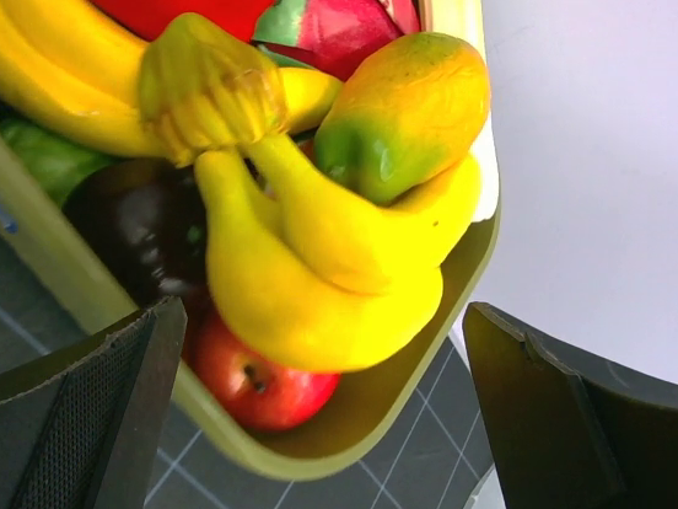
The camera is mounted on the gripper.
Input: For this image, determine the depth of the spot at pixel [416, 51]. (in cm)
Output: Roughly 21.2 centimetres.
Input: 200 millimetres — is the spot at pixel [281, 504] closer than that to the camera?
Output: no
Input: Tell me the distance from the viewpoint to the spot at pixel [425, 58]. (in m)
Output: Roughly 0.210 metres.
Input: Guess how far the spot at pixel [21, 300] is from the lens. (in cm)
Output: I'd say 27.9 centimetres.
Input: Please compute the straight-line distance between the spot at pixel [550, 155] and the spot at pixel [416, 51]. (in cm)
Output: It's about 22.3 centimetres.
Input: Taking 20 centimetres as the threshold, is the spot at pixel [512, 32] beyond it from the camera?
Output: yes
